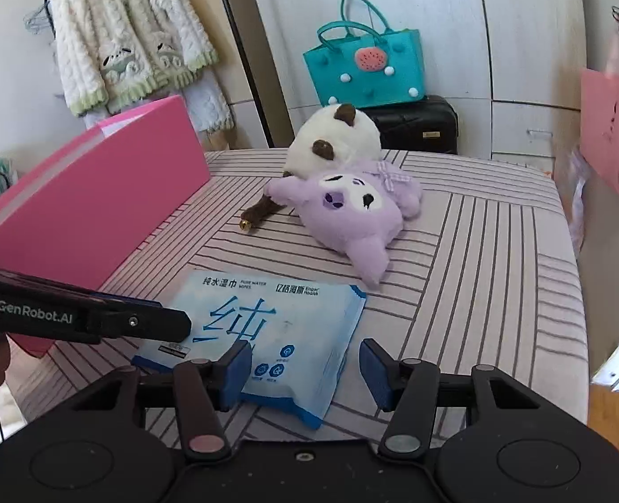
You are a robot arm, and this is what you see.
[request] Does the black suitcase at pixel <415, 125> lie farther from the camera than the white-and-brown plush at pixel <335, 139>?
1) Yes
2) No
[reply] 1
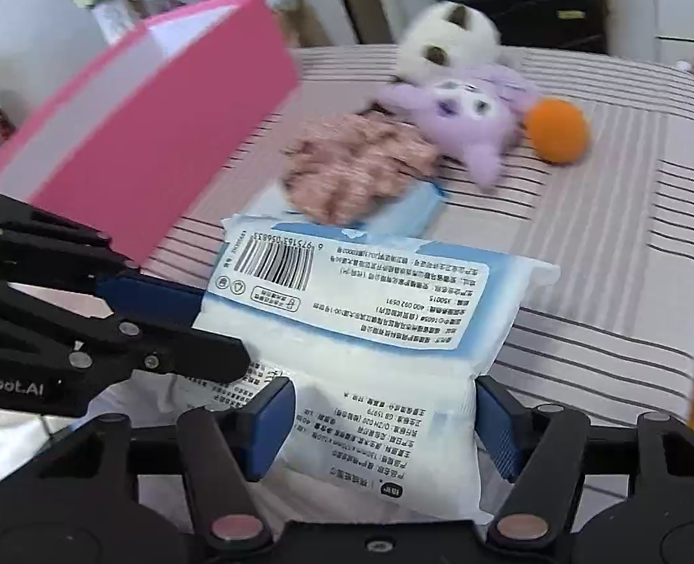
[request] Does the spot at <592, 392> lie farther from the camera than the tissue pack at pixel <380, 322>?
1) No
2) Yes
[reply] 2
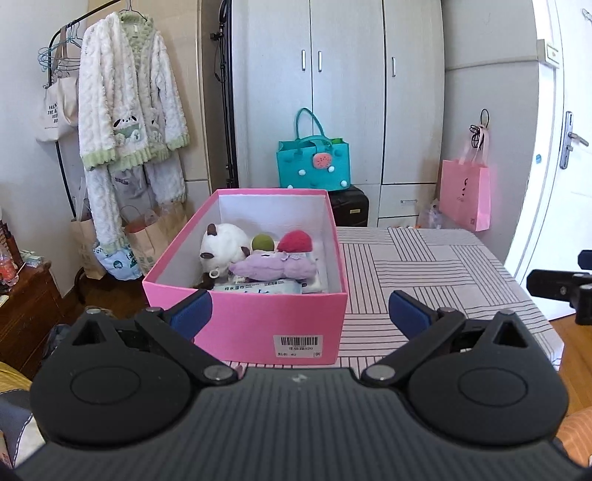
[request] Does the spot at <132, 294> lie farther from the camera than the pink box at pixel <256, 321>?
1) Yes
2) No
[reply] 1
